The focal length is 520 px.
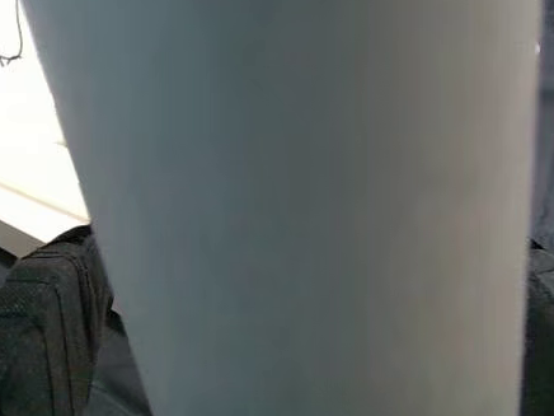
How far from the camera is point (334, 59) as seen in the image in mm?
43

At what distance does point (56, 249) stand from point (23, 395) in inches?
1.02

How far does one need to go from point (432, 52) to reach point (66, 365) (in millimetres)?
64

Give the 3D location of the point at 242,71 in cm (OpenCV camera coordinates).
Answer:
(-0.3, -1.2, 4.3)

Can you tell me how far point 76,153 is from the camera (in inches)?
2.15

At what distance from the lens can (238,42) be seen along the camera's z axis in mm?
42

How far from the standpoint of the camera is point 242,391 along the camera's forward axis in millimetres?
58

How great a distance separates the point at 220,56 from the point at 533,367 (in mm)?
63

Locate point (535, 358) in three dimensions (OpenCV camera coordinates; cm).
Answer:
(3.6, 2.1, 7.5)

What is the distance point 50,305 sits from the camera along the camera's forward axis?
0.229ft

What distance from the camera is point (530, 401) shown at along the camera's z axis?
0.252 ft

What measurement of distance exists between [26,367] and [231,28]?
0.050 meters

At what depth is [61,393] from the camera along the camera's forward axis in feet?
0.236

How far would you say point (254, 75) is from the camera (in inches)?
1.69

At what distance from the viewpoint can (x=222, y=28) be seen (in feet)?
0.136

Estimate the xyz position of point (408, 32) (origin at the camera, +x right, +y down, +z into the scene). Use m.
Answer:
(0.011, -0.015, 0.045)

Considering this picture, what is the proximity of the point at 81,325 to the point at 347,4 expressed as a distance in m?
0.063
